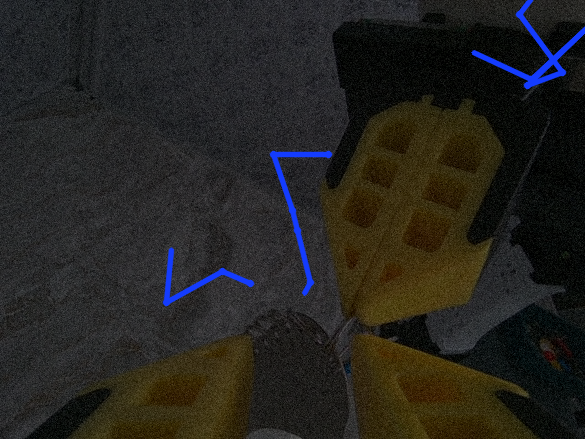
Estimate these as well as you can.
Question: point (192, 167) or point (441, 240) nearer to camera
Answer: The nearer one is point (441, 240).

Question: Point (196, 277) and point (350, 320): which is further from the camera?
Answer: Point (196, 277) is further away.

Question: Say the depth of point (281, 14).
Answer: Point (281, 14) sits about 59.7 cm away.

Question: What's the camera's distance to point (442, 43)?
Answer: Maybe 11.1 cm.

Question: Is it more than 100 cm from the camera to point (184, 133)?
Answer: no

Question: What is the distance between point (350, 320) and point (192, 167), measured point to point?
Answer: About 65.3 cm apart.

